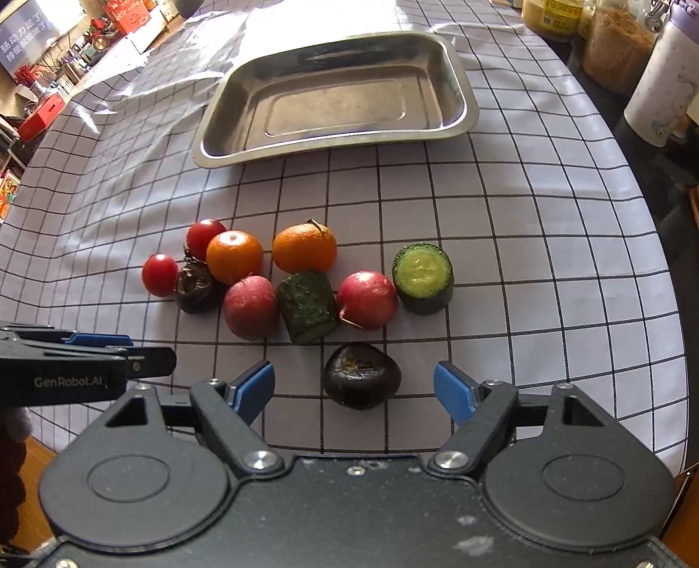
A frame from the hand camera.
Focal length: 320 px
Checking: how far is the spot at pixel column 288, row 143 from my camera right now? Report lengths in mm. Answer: I'd estimate 235 mm.
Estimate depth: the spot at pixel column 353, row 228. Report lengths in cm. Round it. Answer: 24 cm, roughly.
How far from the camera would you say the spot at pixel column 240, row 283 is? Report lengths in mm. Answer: 199 mm, roughly.
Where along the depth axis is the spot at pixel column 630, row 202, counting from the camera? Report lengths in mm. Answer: Around 207 mm.
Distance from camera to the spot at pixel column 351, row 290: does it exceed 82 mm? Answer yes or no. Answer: yes
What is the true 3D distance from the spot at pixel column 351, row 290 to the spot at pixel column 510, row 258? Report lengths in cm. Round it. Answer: Roughly 12 cm.
